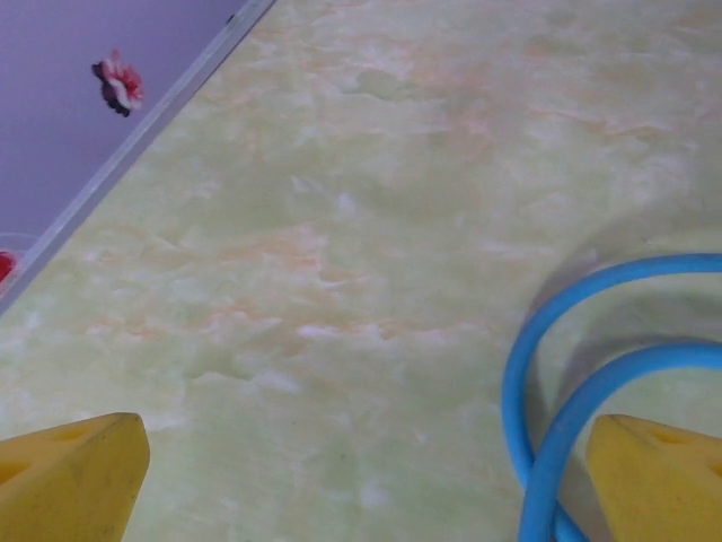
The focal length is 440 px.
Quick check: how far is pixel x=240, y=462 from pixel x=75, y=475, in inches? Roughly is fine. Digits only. 4
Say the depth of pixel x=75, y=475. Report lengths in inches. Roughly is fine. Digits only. 3
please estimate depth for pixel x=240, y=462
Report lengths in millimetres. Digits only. 159
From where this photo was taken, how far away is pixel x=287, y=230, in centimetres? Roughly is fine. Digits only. 22
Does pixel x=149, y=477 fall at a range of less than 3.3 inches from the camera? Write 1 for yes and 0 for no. 0
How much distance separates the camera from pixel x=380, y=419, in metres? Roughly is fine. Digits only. 0.16
